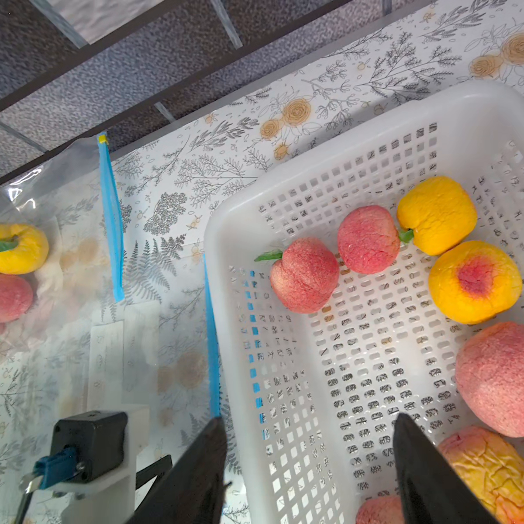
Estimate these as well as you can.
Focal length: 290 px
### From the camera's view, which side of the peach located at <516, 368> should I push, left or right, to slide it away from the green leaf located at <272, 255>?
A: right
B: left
B: left

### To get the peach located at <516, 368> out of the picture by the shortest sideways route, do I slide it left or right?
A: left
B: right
B: right

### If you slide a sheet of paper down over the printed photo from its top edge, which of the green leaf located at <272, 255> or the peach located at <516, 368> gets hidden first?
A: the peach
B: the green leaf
B: the green leaf

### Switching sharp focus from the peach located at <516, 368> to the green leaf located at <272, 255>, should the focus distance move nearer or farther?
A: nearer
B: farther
B: farther

